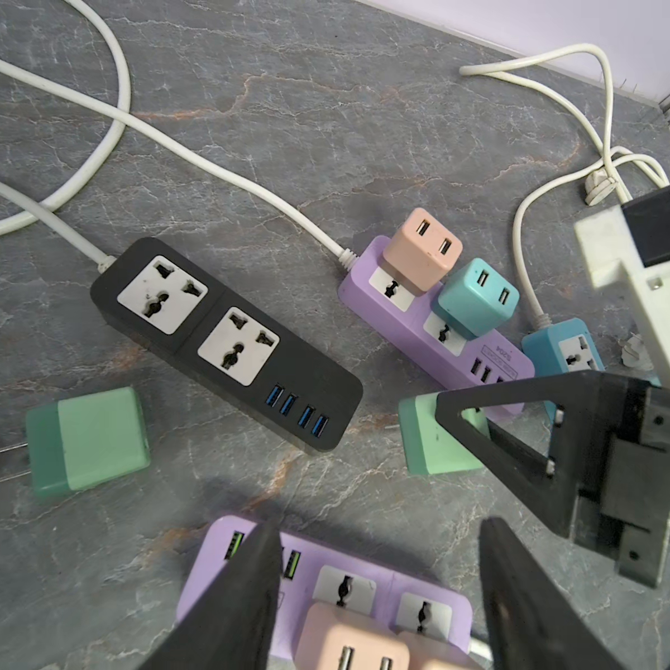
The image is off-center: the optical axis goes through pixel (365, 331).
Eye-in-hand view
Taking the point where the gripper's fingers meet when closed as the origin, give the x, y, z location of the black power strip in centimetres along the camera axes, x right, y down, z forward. (-12.1, -6.7, 12.0)
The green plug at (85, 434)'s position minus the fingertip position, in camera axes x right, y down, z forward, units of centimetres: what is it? (-14.2, -0.2, 9.2)
